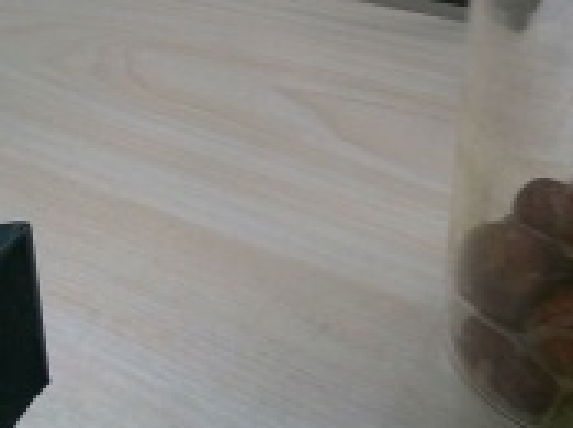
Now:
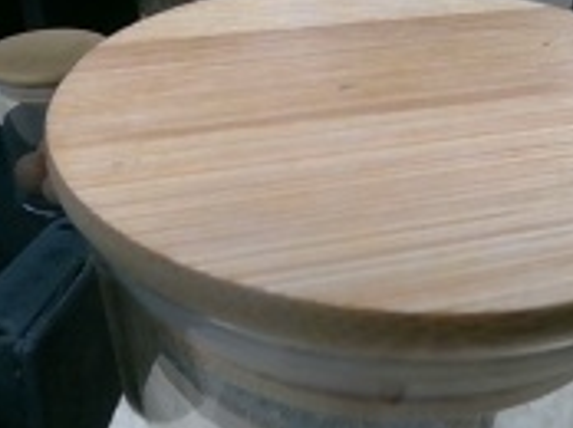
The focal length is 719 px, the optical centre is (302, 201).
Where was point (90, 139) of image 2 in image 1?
out of view
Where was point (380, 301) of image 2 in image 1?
out of view
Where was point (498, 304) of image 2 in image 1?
out of view
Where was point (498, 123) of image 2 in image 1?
out of view
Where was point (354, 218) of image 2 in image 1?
out of view
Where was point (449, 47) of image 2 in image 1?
out of view
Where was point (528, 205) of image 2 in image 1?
out of view
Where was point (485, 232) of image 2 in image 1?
out of view
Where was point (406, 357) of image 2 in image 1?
on the gripper
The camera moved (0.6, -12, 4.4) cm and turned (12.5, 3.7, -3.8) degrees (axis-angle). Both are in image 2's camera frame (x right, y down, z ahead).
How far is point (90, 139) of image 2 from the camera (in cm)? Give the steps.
In image 1: out of view, so can't triangulate
Depth ≈ 5.5 cm
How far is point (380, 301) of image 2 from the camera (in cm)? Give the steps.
In image 1: out of view, so can't triangulate
Depth ≈ 4.2 cm
